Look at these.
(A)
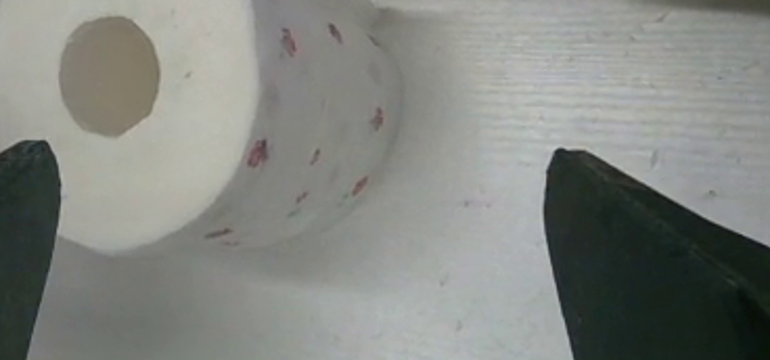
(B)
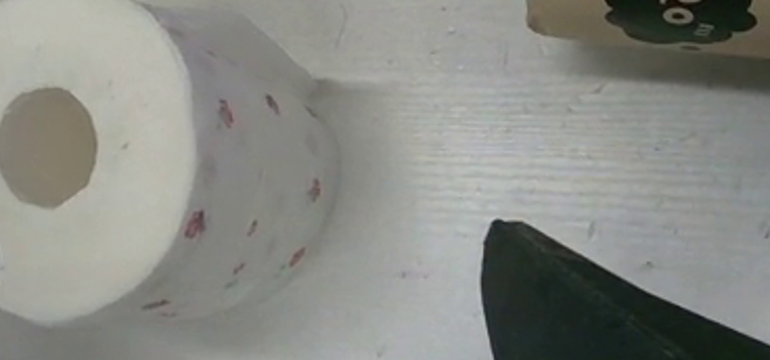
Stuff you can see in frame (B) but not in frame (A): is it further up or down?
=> up
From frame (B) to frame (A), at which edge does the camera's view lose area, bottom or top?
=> top
